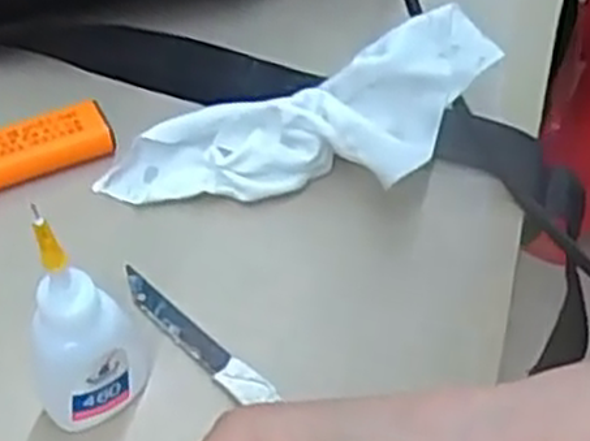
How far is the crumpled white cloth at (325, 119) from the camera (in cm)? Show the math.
Edges: (119, 201), (497, 45)
True size ≈ 14.9 cm
Apparent size = √((497 − 119)² + (201 − 45)²) = 409 px
Focal length ≈ 980 px
Depth = focal length × true size / apparent size = 980 × 14.9 / 409 = 35.7 cm
